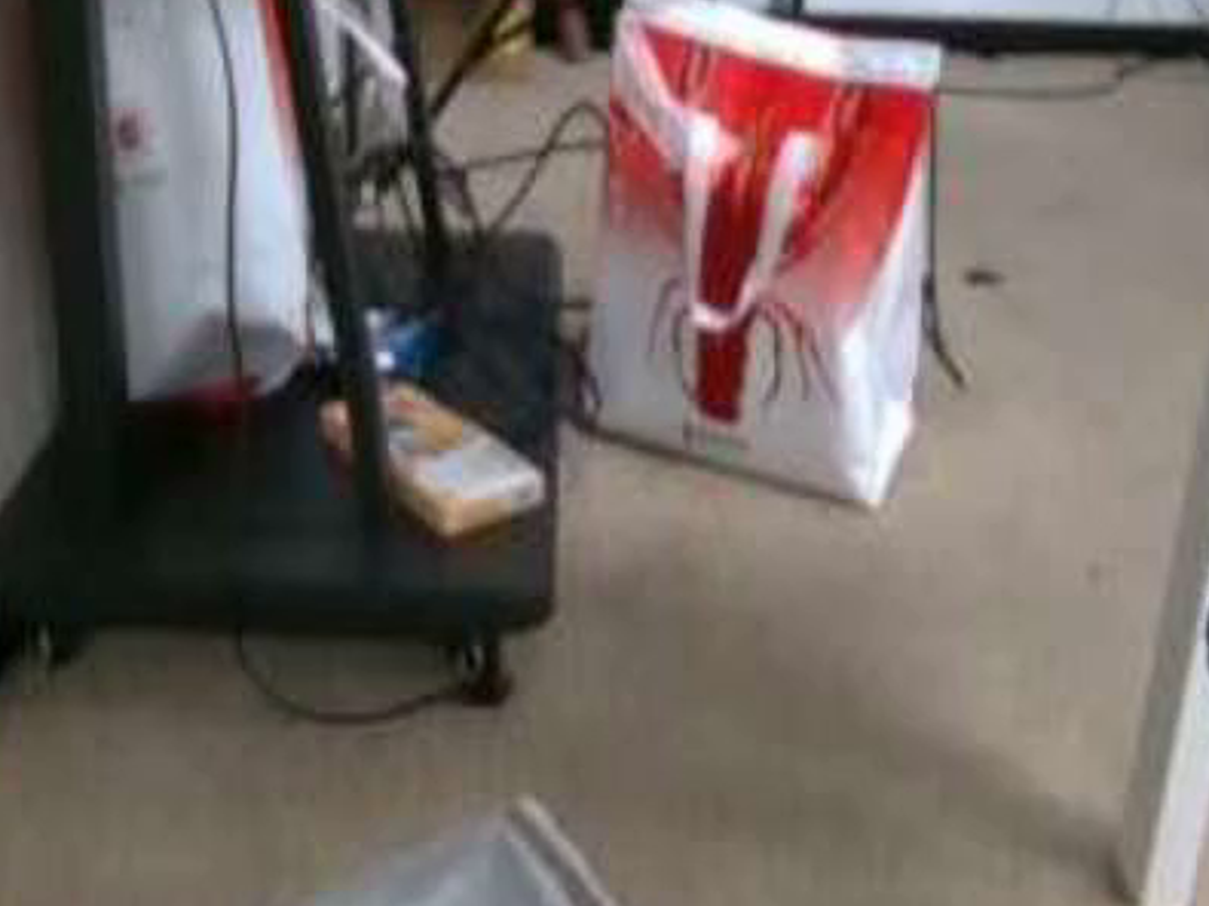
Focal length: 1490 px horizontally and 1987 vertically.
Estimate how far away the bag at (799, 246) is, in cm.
128.6
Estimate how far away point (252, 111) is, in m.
1.117
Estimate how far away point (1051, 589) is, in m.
1.199
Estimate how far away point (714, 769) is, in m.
1.001
